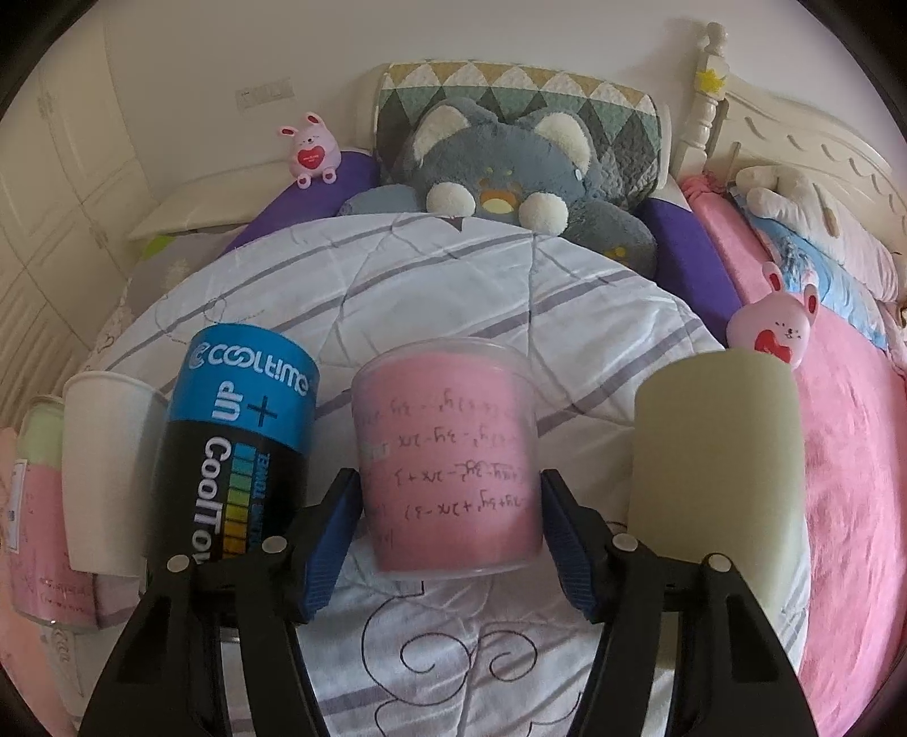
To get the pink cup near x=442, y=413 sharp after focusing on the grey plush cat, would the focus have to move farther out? no
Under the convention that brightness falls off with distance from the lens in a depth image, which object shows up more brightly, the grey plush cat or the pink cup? the pink cup
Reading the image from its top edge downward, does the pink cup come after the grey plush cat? yes
